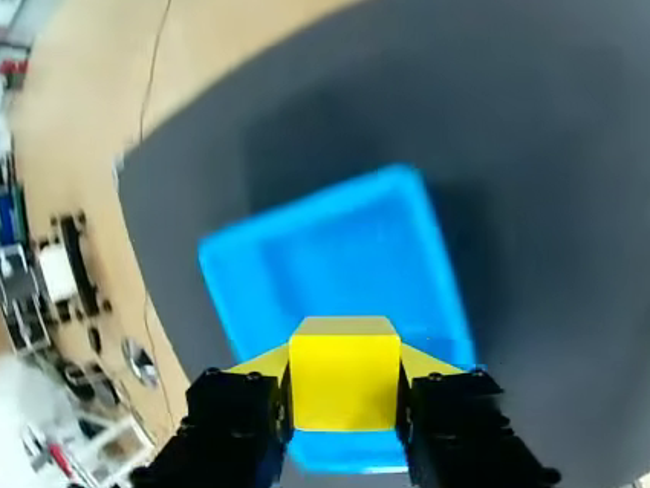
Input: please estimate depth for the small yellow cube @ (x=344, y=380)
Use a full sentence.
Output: From the lens, the small yellow cube @ (x=344, y=380) is about 10.2 cm away.
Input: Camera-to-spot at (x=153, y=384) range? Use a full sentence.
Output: The estimated depth of the spot at (x=153, y=384) from the camera is 178.5 cm.
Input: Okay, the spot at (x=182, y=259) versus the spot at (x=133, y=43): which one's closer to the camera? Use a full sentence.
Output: For the spot at (x=182, y=259) versus the spot at (x=133, y=43), closer to the camera is the spot at (x=182, y=259).
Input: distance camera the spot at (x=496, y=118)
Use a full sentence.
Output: The spot at (x=496, y=118) sits 21.0 cm from the camera.
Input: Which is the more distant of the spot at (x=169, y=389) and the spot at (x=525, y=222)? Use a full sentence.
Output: Between the spot at (x=169, y=389) and the spot at (x=525, y=222), the more distant from the lens is the spot at (x=169, y=389).
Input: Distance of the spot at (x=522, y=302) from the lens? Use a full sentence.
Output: The distance between the lens and the spot at (x=522, y=302) is 22.7 cm.
